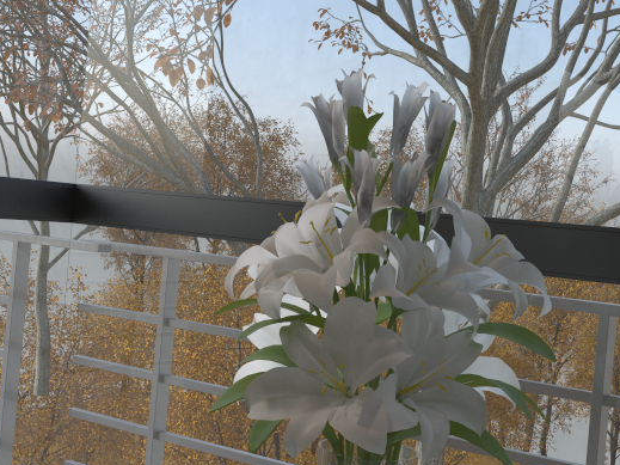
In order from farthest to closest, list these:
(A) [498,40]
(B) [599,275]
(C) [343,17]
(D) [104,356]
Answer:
(D) [104,356] → (A) [498,40] → (C) [343,17] → (B) [599,275]

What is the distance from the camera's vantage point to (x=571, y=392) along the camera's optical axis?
218 inches

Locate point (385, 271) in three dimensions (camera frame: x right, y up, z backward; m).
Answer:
(0.09, -0.05, -1.31)

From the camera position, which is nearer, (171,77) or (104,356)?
(171,77)

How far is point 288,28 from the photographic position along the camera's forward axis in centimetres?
457

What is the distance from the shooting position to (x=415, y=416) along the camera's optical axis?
1.33 m

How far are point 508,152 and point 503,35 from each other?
1846 millimetres

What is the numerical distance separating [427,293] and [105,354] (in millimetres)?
54138

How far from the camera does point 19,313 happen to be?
734cm

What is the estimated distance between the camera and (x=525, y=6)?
3.97 meters

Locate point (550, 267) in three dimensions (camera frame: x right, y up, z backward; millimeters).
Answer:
(412, -59, -1817)

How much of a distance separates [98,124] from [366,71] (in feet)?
37.2

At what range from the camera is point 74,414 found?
724 centimetres

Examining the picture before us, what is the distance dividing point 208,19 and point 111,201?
8812 mm

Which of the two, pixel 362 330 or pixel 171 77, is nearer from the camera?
pixel 362 330

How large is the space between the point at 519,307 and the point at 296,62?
3.39 m

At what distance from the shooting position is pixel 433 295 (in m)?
1.39

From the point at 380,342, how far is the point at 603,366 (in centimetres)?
431

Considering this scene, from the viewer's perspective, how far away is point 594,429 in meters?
5.24

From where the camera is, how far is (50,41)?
14.2 meters

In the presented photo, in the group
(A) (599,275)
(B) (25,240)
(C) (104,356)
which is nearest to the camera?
(A) (599,275)

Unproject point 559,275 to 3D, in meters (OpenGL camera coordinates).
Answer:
(0.43, -0.07, -1.81)

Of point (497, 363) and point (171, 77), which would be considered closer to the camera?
point (497, 363)
